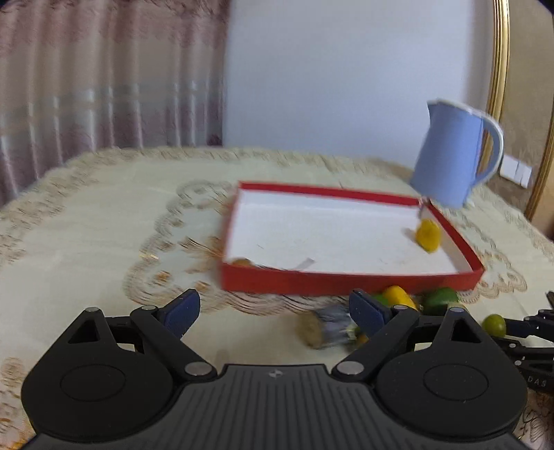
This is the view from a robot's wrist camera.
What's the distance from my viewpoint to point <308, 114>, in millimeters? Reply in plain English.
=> The range from the camera to point <308, 114> is 1153mm.
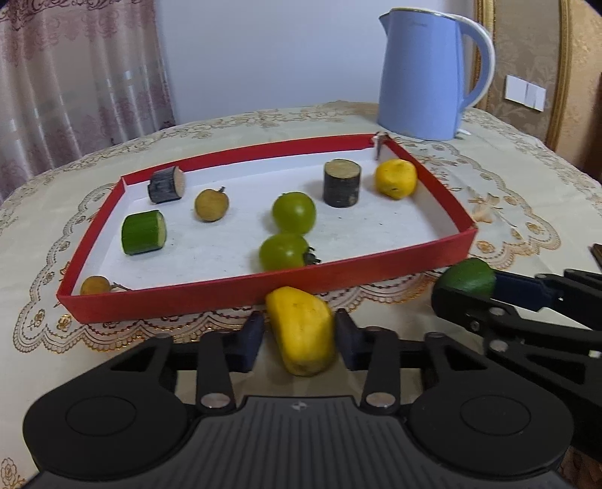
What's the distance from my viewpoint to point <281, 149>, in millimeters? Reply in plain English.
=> The range from the camera to point <281, 149> is 306mm.
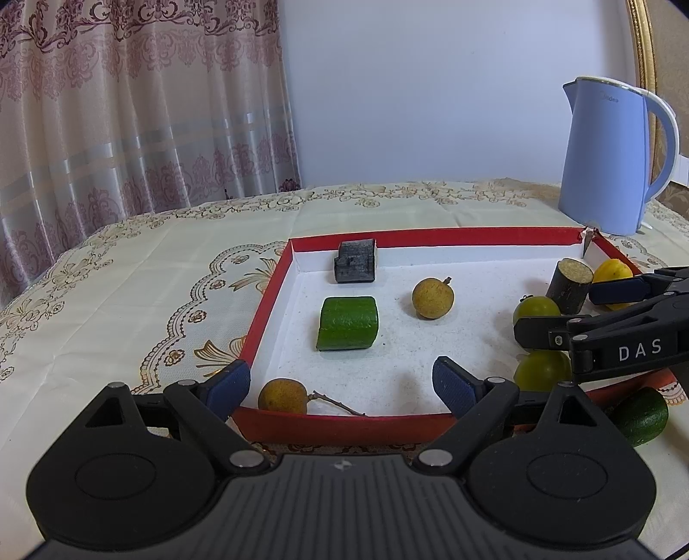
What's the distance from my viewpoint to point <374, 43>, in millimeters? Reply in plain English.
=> The range from the camera to point <374, 43> is 891mm.
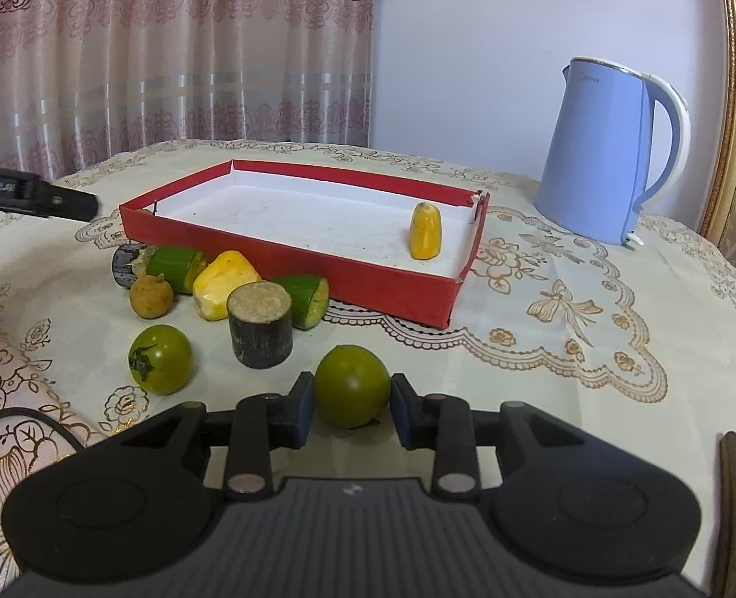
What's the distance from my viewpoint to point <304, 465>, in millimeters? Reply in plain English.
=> The range from the camera to point <304, 465> is 138mm.
